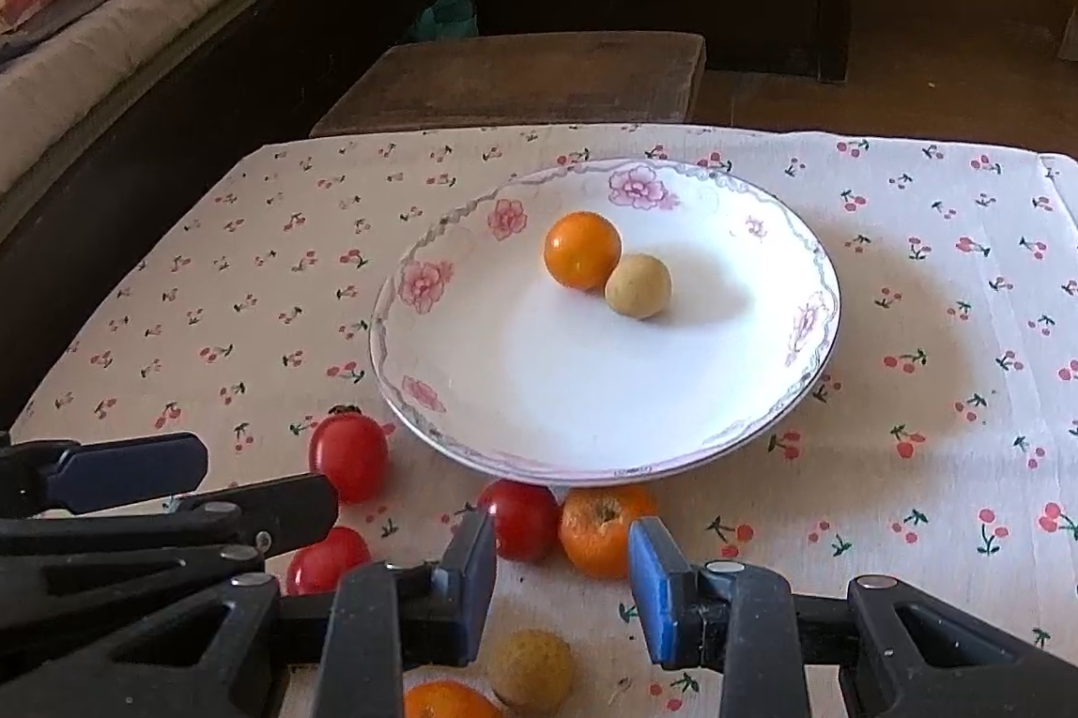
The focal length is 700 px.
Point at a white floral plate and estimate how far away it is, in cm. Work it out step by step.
Location: (514, 372)
Edge pixels: (371, 356), (838, 288)
Size in the image = √((838 − 371)² + (356 − 288)²) = 472 px
Physical size ≈ 18.1 cm
Distance = focal length × physical size / size in the image = 700 × 18.1 / 472 = 26.8 cm
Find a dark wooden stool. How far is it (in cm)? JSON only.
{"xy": [565, 75], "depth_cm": 47.5}
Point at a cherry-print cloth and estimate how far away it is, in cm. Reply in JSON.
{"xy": [1004, 439], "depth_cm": 22.6}
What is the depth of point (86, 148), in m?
0.400
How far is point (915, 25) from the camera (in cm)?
101.4
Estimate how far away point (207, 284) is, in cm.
36.6
